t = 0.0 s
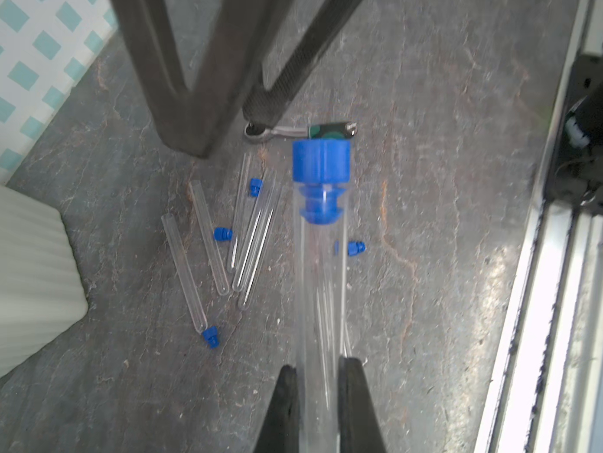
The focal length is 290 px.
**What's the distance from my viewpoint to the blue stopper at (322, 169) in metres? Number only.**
0.073

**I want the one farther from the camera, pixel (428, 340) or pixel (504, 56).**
pixel (504, 56)

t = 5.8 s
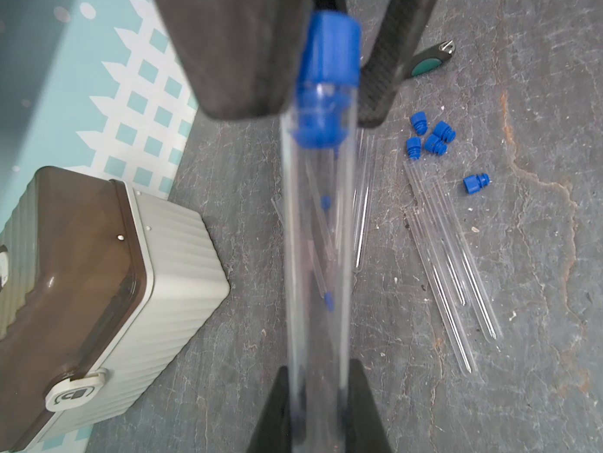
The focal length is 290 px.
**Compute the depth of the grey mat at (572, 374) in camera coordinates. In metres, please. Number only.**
0.209

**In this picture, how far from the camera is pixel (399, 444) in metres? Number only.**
0.268

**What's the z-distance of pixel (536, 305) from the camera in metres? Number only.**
0.228

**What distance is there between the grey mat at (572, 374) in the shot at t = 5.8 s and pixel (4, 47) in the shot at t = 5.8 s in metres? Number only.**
0.749

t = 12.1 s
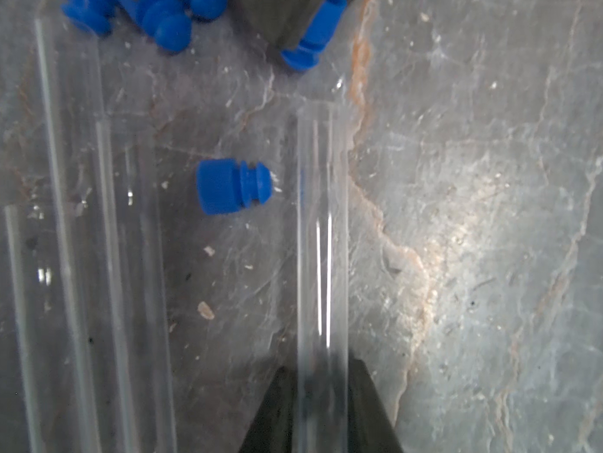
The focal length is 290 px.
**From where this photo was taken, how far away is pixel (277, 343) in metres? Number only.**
0.098

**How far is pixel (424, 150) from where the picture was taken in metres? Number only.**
0.092

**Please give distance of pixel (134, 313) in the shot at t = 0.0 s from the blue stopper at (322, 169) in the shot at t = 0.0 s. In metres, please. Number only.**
0.381

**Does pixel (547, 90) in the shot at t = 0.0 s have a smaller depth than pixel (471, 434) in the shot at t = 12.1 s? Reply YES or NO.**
NO

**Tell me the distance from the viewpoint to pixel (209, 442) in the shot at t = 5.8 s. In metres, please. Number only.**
0.402

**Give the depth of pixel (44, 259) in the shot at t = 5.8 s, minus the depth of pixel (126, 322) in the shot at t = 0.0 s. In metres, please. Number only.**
-0.093

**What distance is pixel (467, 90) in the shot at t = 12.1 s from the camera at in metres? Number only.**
0.091

